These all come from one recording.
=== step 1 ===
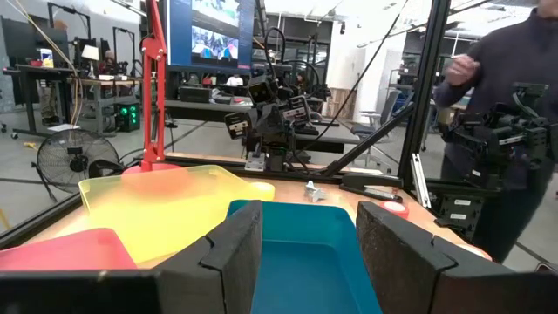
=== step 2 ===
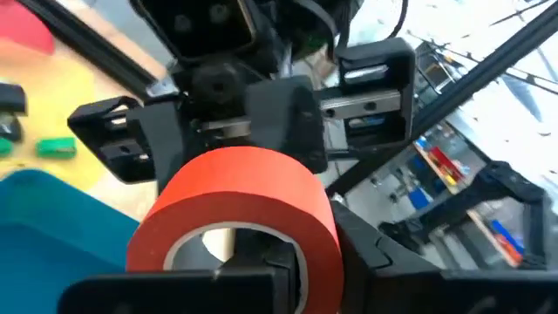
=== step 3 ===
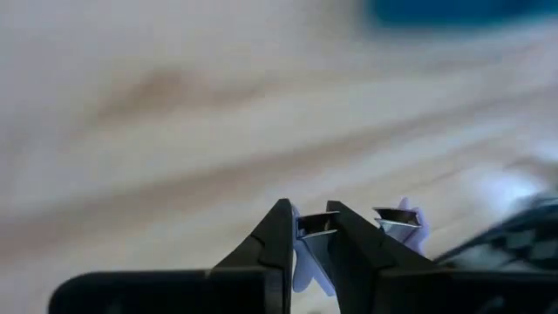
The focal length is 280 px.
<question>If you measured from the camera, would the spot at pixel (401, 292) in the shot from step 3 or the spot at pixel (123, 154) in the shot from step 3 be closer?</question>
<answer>The spot at pixel (401, 292) in the shot from step 3, by the look of it.</answer>
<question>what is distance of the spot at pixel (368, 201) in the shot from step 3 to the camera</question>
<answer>Its depth is about 23.5 centimetres.</answer>
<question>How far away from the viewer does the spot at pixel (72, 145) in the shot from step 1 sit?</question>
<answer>Somewhere near 224.2 centimetres.</answer>
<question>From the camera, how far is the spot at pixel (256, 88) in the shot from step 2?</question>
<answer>12.8 centimetres, roughly.</answer>
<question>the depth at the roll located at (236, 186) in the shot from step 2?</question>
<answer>Its depth is about 7.0 centimetres.</answer>
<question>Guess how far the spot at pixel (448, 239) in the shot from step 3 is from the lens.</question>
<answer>Approximately 31.2 centimetres.</answer>
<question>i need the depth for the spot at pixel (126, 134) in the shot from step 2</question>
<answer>Somewhere near 16.1 centimetres.</answer>
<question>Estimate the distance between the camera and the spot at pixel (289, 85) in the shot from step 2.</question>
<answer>It's about 12.4 centimetres away.</answer>
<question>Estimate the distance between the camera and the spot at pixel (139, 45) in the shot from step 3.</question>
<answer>Depth: 13.2 centimetres.</answer>
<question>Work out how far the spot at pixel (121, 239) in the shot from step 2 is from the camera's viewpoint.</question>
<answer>About 29.2 centimetres.</answer>
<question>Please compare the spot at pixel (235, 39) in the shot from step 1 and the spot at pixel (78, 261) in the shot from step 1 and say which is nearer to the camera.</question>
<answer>The spot at pixel (78, 261) in the shot from step 1 is closer to the camera.</answer>
